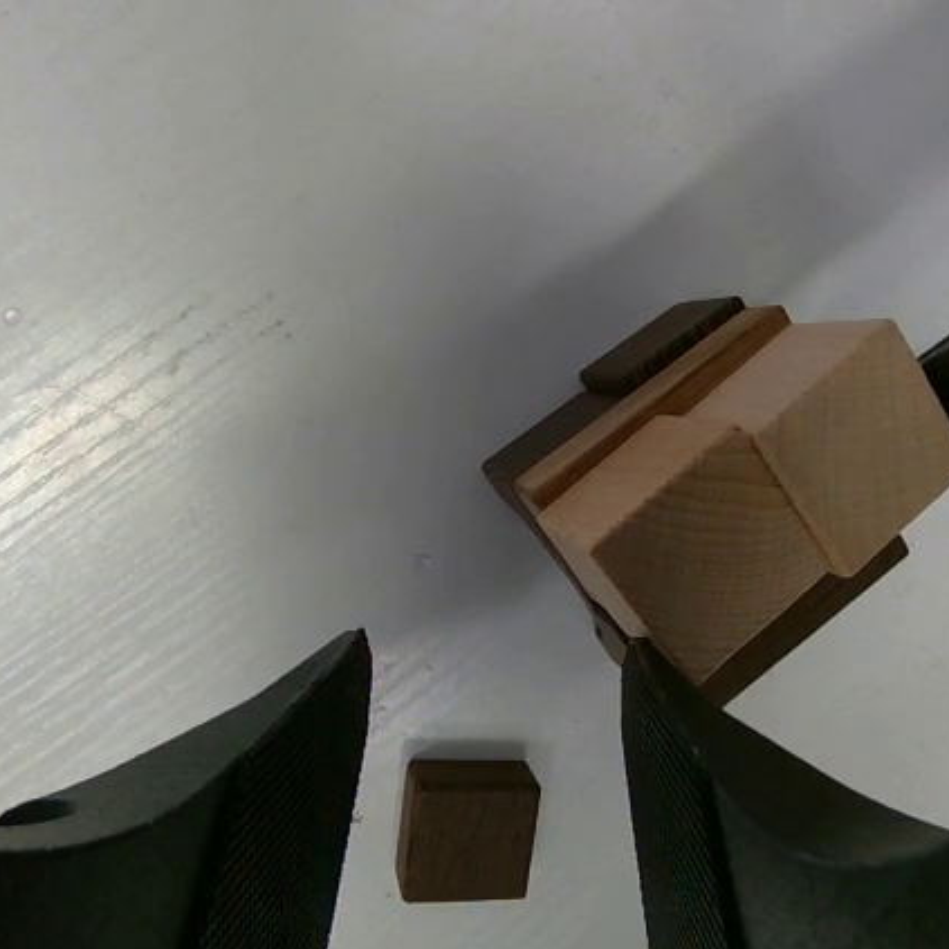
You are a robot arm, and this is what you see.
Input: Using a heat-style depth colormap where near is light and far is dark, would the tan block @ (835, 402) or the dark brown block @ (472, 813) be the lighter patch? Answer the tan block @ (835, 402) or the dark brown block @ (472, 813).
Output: The tan block.
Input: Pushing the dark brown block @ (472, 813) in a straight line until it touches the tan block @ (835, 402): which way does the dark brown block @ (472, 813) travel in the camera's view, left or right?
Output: Right.
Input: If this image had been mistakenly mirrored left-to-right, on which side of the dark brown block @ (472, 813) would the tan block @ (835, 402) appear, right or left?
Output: Left.
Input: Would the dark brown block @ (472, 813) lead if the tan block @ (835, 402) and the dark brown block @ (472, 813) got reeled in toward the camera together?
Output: No.
